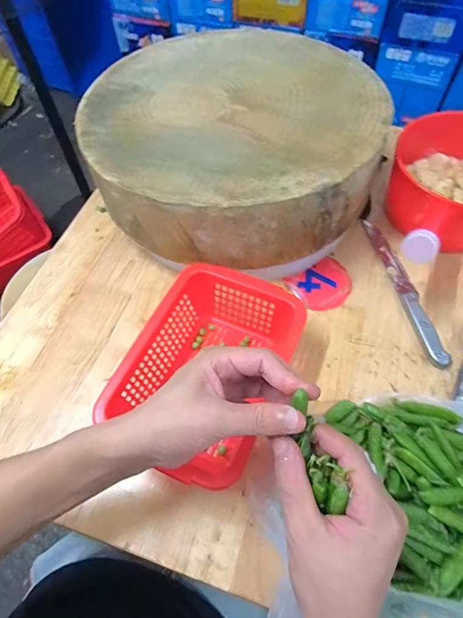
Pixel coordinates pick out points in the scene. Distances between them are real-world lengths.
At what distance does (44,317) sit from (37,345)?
0.04 meters

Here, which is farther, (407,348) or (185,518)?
(407,348)

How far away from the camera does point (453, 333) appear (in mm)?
495

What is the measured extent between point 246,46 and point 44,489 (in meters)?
0.66

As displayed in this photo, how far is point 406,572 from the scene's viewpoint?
345mm

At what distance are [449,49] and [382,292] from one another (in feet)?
3.24

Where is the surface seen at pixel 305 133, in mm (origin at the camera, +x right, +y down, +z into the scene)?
(95, -225, 500)

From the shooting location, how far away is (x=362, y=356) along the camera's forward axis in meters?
0.49

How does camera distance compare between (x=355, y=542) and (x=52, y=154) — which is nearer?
(x=355, y=542)

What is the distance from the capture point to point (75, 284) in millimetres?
564

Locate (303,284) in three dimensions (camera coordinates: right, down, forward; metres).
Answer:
(0.101, -0.034, 0.549)

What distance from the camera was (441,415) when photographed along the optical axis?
406mm

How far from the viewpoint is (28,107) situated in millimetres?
2105

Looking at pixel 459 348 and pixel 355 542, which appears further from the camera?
pixel 459 348

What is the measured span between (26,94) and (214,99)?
213.9cm

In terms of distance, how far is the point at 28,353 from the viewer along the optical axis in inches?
19.97

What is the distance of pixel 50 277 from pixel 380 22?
3.794ft

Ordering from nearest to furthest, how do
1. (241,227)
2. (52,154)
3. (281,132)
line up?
(241,227) → (281,132) → (52,154)

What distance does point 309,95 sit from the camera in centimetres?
54.5

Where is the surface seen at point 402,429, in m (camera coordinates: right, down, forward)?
(0.177, 0.125, 0.402)

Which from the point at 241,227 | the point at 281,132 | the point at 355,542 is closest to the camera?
the point at 355,542

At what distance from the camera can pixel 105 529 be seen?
396 mm

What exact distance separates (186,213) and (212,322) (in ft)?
0.49
